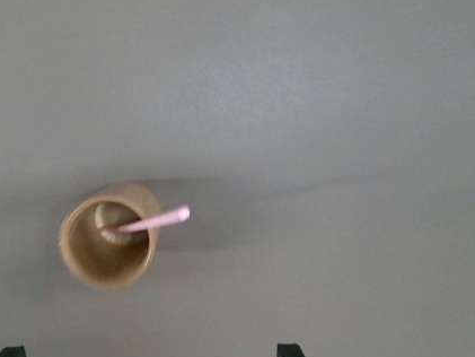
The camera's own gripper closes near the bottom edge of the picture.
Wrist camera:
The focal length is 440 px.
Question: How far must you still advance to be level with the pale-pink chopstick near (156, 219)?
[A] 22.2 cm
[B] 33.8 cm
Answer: [A]

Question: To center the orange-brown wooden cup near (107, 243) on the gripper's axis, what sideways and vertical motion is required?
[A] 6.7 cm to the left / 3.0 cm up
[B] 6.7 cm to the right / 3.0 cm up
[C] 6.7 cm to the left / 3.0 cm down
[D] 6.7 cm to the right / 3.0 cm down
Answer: [C]

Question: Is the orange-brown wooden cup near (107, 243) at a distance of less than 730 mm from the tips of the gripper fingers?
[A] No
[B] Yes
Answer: [B]

